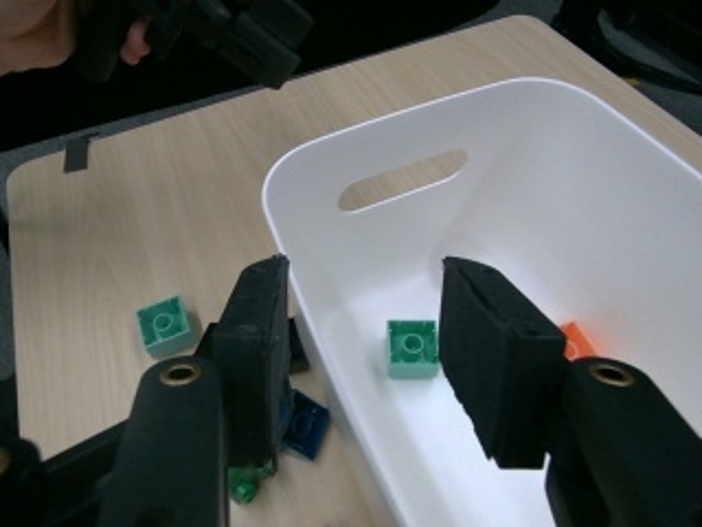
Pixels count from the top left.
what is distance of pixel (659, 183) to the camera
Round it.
23 centimeters.
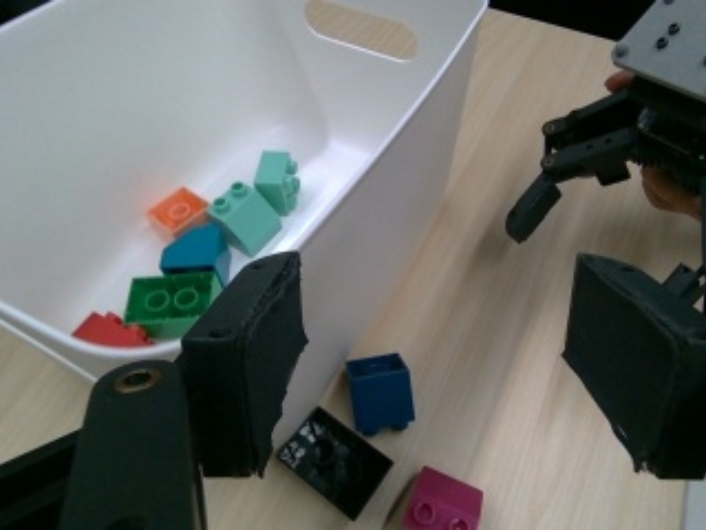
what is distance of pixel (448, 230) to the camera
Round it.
34 centimeters.
